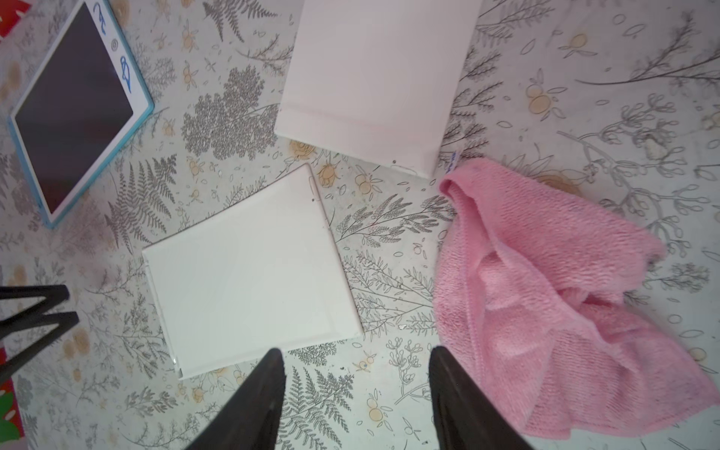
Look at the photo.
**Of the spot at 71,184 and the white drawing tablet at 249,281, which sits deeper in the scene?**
spot at 71,184

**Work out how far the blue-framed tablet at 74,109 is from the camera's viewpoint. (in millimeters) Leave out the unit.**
288

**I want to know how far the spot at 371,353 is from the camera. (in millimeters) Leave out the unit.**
224

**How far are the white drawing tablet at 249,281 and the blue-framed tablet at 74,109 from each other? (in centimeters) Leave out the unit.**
28.2

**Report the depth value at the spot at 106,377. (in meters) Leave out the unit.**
0.308

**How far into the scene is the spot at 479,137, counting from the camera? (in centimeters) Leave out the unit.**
20.0

